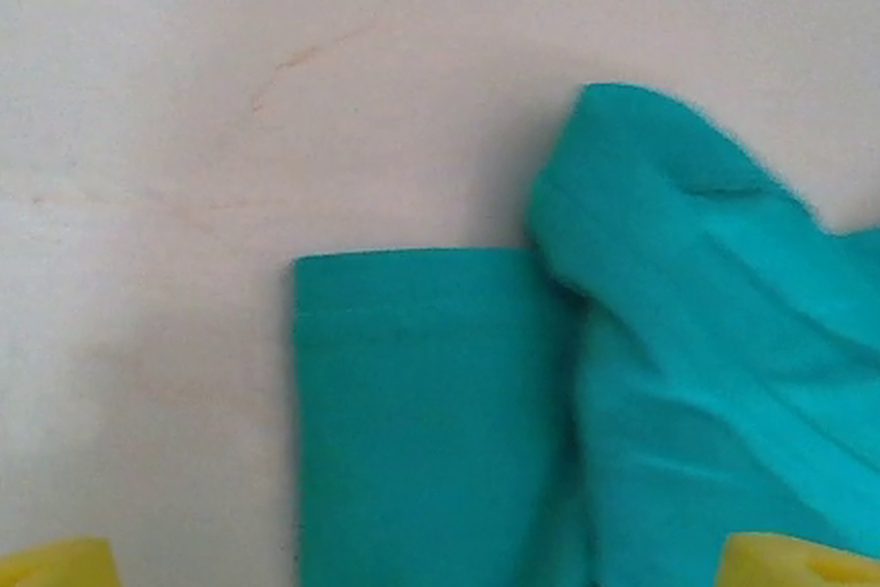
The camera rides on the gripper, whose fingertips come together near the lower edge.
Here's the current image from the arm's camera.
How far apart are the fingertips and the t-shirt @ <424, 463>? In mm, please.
61
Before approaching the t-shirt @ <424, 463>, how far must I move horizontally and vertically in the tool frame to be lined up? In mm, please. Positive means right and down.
(2, 27)
